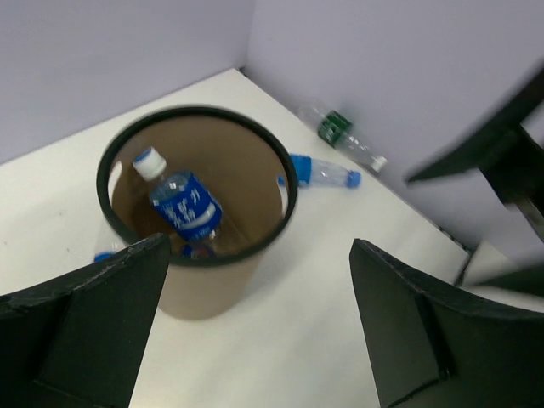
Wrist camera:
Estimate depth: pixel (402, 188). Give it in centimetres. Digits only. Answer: 74.9
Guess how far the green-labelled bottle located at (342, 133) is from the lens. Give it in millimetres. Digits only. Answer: 722
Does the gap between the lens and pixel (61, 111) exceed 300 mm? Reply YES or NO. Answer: YES
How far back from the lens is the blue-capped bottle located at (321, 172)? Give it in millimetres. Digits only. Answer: 678
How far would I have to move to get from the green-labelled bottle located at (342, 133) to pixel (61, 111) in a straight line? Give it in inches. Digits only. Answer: 21.4
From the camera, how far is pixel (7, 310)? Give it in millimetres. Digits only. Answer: 64
